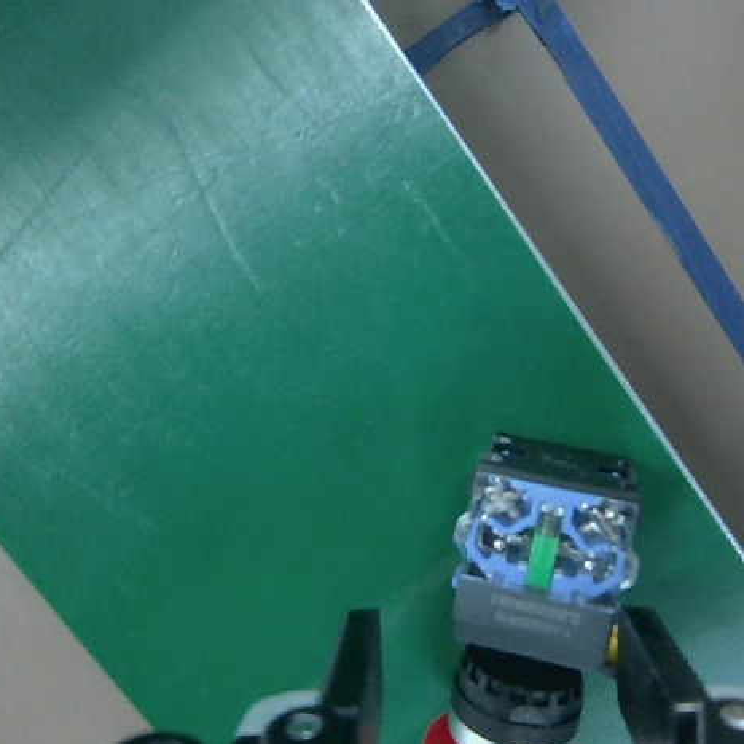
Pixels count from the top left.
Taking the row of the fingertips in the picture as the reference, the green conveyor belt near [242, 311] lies above it.
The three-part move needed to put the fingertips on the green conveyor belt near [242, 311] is 5.8 centimetres to the left, 7.2 centimetres up and 1.9 centimetres forward.
